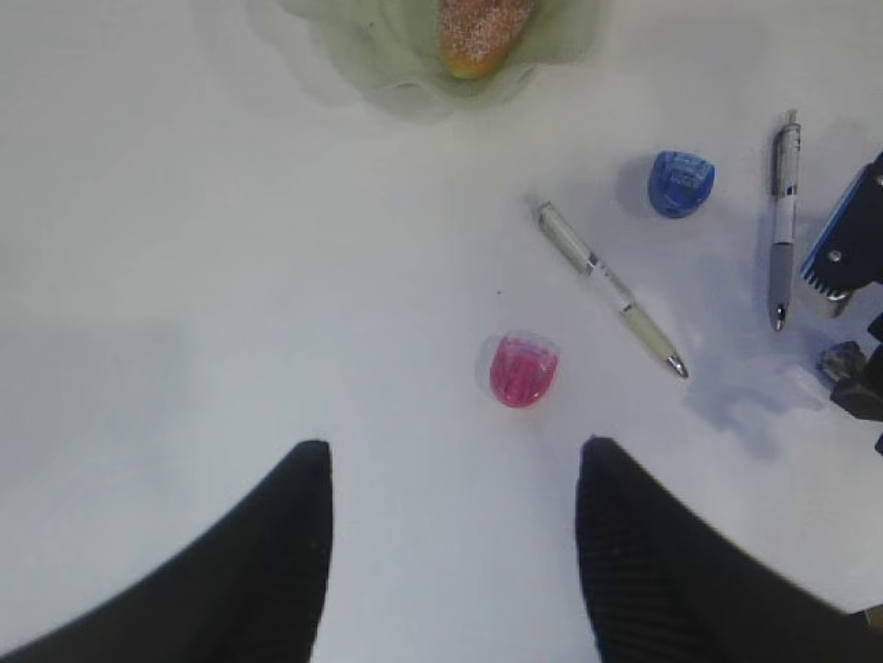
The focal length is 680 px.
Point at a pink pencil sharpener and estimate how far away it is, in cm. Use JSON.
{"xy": [523, 370], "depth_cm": 40.9}
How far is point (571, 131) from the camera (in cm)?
45.8
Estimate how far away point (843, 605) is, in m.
0.39
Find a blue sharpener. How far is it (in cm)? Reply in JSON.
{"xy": [679, 184], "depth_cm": 43.0}
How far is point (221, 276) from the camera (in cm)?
43.8
